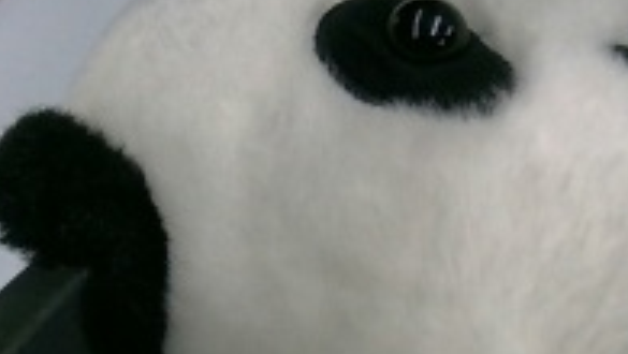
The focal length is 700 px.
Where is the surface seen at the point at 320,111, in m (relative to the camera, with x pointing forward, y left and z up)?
(0.082, -0.001, 0.007)

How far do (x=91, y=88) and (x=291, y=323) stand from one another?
39 mm

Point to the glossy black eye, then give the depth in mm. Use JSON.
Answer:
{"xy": [426, 27], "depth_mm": 84}

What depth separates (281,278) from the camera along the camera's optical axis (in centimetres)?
8.0

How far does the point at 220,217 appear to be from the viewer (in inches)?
3.24

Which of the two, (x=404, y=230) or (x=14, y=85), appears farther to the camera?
(x=14, y=85)

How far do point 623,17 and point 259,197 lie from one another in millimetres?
50

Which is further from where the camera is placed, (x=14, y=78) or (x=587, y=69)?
(x=14, y=78)

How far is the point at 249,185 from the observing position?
0.082 meters

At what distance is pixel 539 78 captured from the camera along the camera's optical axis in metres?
0.085

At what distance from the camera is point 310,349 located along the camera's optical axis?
7.9 centimetres

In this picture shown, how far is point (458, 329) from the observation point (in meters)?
0.076

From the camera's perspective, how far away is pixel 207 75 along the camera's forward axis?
0.085 m

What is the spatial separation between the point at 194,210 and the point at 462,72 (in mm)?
35

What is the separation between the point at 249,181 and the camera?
0.269 feet

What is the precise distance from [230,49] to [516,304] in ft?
0.147

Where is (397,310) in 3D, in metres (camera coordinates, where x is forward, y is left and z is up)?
(0.077, -0.009, -0.015)
